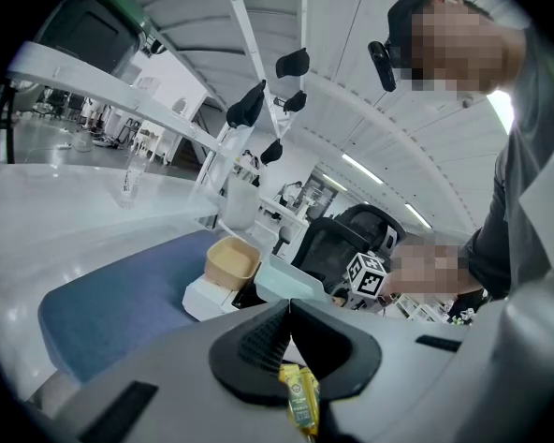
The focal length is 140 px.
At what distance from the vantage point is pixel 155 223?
1.652 feet

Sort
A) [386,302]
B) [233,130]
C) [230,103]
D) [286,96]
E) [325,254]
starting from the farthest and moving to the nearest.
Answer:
[233,130] → [286,96] → [230,103] → [325,254] → [386,302]

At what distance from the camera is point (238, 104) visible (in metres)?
0.54

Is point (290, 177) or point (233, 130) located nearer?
point (233, 130)

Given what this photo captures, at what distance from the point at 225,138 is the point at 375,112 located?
2226mm

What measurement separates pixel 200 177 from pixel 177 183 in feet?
1.78

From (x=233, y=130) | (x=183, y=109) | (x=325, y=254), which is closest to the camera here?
(x=325, y=254)

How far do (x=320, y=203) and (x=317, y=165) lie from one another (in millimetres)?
1195

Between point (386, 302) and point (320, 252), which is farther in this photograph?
point (320, 252)

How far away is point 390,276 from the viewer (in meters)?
0.27

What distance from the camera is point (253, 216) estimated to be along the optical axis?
138.2cm

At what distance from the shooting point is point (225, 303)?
250mm

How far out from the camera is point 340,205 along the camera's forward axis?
4.04 m

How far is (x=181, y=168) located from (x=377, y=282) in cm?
436.5

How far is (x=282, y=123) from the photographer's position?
1338mm

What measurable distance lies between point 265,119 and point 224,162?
73.4cm

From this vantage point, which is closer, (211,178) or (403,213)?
(211,178)

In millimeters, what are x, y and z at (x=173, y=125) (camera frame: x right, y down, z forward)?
(-337, -312, 353)

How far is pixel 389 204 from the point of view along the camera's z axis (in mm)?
3700

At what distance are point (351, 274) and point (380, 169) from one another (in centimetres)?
396.9

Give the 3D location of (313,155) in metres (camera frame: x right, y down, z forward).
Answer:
(1.146, -2.112, 4.138)

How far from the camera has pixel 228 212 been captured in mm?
1027

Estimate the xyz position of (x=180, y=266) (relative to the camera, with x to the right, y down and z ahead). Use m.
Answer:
(-0.282, 0.128, 0.357)
